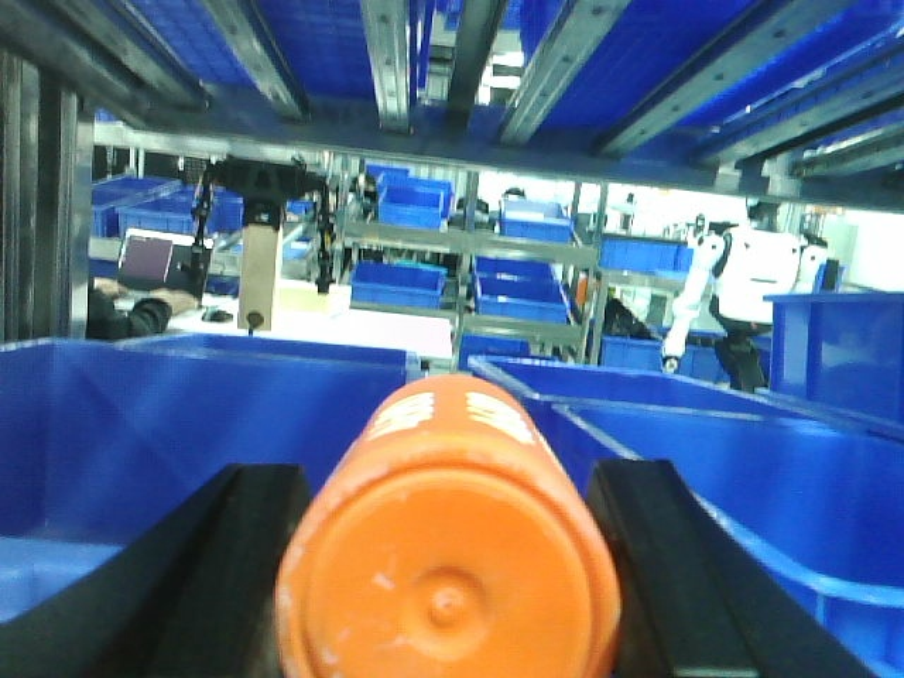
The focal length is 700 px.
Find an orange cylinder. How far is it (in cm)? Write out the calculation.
Location: (452, 595)
Edges: (298, 526), (596, 526)
Size in the image = 596 − 298 = 298 px
Actual size ≈ 3.8 cm
Distance from the camera = focal length × actual size / size in the image = 700 × 3.8 / 298 = 8.9 cm
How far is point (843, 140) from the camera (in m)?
0.93
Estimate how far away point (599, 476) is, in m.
0.11
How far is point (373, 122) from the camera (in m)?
0.99
